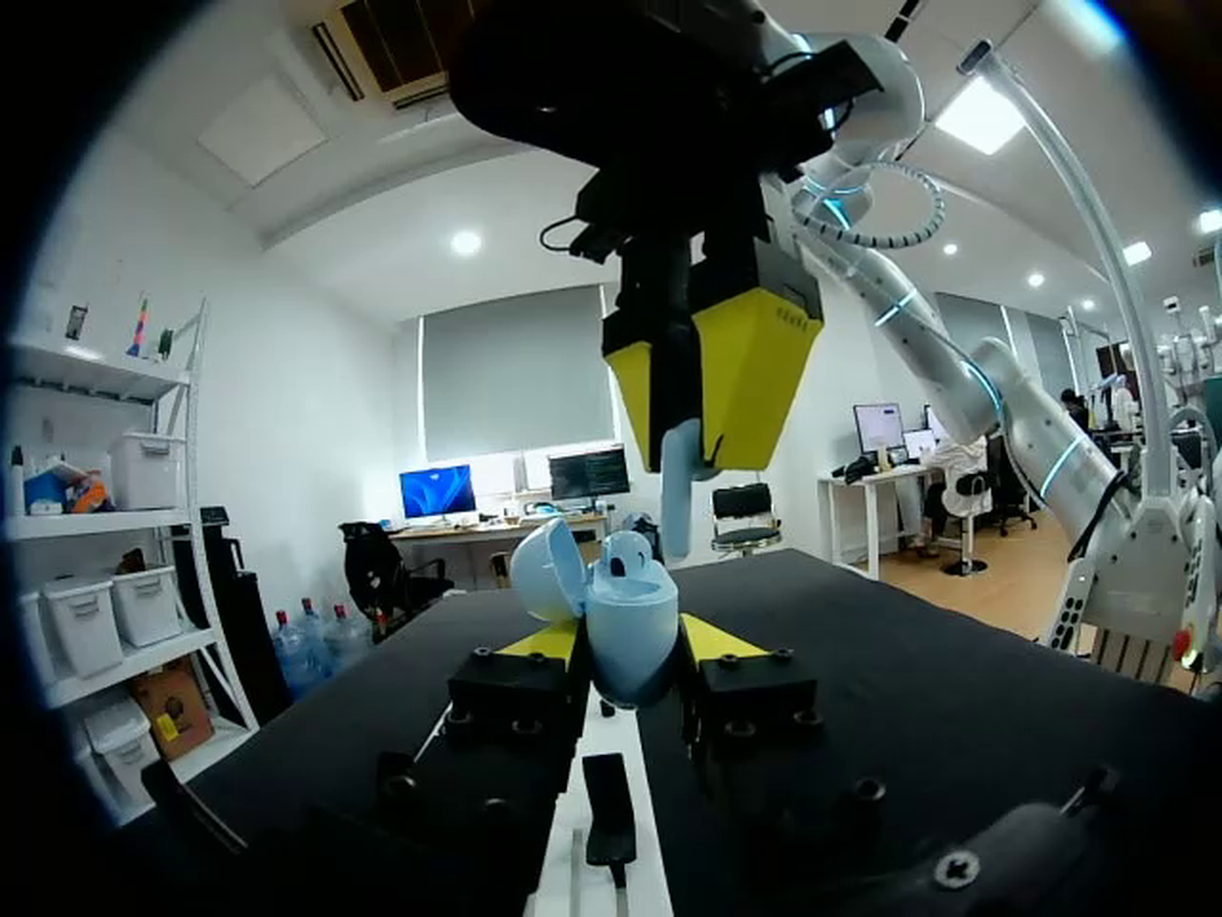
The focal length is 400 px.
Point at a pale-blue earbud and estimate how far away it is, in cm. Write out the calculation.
Location: (676, 488)
Endpoints: (677, 559), (682, 425)
Size in pixels = sqrt((682 - 677)^2 + (559 - 425)^2) = 134 px
Physical size ≈ 3.2 cm
Depth = focal length * physical size / size in pixels = 400 * 3.2 / 134 = 9.6 cm
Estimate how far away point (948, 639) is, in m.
0.253
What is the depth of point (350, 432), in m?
2.296
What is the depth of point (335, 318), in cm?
211.4
